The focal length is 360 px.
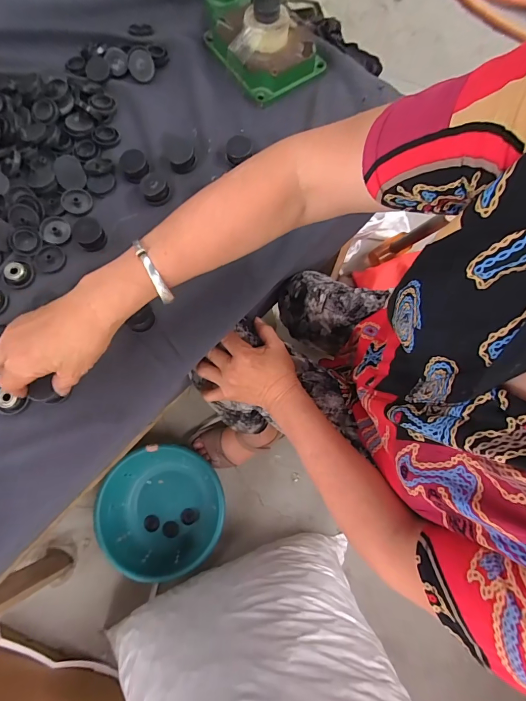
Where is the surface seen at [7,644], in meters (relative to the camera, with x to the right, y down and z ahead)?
(-0.498, 0.574, 0.664)

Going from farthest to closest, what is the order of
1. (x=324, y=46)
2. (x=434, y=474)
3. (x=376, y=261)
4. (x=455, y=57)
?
(x=455, y=57) > (x=376, y=261) > (x=324, y=46) > (x=434, y=474)

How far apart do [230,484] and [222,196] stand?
667 millimetres

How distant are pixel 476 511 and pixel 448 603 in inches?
3.07

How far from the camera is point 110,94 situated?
489 mm

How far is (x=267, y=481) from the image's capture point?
82.1 centimetres

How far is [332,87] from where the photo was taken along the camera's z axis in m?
0.506

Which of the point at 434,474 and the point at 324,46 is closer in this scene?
the point at 434,474

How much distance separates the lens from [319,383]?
1.584 feet

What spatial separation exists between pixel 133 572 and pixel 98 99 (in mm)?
798

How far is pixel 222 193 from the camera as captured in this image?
1.004ft

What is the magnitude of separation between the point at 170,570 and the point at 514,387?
731 millimetres

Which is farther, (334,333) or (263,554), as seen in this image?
(263,554)

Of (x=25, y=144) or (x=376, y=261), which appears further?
(x=376, y=261)

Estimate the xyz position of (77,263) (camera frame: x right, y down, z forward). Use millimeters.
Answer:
(-217, -100, 421)

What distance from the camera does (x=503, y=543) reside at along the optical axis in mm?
224

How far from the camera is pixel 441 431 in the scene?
0.264 metres

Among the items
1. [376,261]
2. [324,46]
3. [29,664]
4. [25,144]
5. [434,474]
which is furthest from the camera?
[376,261]

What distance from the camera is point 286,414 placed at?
1.405ft

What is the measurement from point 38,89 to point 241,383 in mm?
448

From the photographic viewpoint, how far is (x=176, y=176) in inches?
18.08

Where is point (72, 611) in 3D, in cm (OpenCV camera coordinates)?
(-41.7, 57.4, 75.1)

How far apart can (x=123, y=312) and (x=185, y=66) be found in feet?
1.337
